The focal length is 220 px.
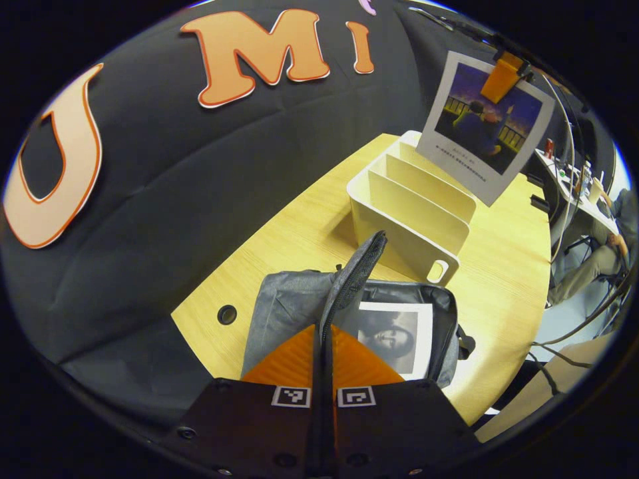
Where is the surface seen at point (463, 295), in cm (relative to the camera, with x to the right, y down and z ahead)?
(31.8, 13.8, 37.5)

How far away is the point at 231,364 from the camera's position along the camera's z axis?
0.365m

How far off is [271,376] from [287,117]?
55.6 cm

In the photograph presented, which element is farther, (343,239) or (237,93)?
(343,239)

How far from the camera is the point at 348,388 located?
2.51 inches

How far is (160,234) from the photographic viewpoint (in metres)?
0.348

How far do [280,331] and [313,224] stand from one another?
0.339 meters

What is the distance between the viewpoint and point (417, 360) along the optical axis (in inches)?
11.36

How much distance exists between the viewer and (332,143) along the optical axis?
656 mm

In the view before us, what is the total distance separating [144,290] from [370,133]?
1.025 metres

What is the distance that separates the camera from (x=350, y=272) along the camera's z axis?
0.490 ft

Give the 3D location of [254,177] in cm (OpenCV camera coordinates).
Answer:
(-15.8, -17.2, 48.4)

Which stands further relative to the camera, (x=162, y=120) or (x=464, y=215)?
(x=464, y=215)

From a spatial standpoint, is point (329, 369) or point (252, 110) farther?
point (252, 110)

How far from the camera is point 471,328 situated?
32.4 centimetres

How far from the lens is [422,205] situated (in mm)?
372

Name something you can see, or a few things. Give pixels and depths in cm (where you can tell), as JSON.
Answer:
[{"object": "wooden table", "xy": [291, 226], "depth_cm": 60.4}, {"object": "seated person", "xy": [604, 253]}, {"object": "grey schoolbag", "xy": [285, 306], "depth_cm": 41.8}, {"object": "white-bordered book", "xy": [398, 336], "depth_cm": 32.7}, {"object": "cluttered desk", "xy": [578, 179]}, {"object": "cream bookshelf", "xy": [411, 213], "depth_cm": 40.6}]

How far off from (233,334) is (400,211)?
1.599 feet
